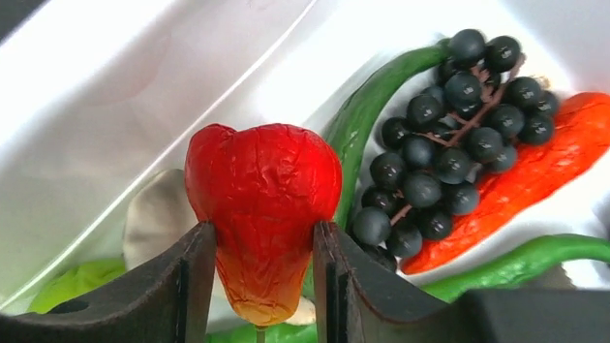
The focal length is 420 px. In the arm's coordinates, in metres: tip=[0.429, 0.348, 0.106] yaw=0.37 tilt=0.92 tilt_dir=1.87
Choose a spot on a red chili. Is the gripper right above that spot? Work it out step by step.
Red chili: pixel (262, 171)
Spot straight below the gripper: (264, 229)
Offset right in the picture ~ -0.002 m
Offset up in the picture ~ 0.019 m
Picture right, in the arm's axes = (cos(yaw), sin(yaw)) = (cos(0.37), sin(0.37)) = (0.932, 0.362)
Picture up, in the arm's axes = (-sin(yaw), cos(yaw)) = (-0.362, 0.932)
Move = offset right * picture right + offset up * picture up = -0.002 * (0.932, 0.362) + 0.019 * (-0.362, 0.932) = (-0.009, 0.017) m
Target = tip + move = (0.429, 0.348) + (-0.009, 0.017) = (0.420, 0.365) m
Length of the move = sqrt((-0.009)**2 + 0.017**2) = 0.019 m
Lined up (within 0.02 m)? 0.019 < 0.02, so yes
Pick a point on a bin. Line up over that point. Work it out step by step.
Bin: pixel (12, 175)
Spot straight below the gripper: (264, 229)
Offset right in the picture ~ -0.058 m
Offset up in the picture ~ 0.015 m
Picture right, in the arm's axes = (cos(yaw), sin(yaw)) = (cos(0.37), sin(0.37)) = (0.932, 0.362)
Picture up, in the arm's axes = (-sin(yaw), cos(yaw)) = (-0.362, 0.932)
Move = offset right * picture right + offset up * picture up = -0.058 * (0.932, 0.362) + 0.015 * (-0.362, 0.932) = (-0.059, -0.007) m
Target = tip + move = (0.429, 0.348) + (-0.059, -0.007) = (0.370, 0.341) m
Length of the move = sqrt((-0.059)**2 + (-0.007)**2) = 0.059 m
Lined up before moving (within 0.02 m)? 0.059 >= 0.02, so no
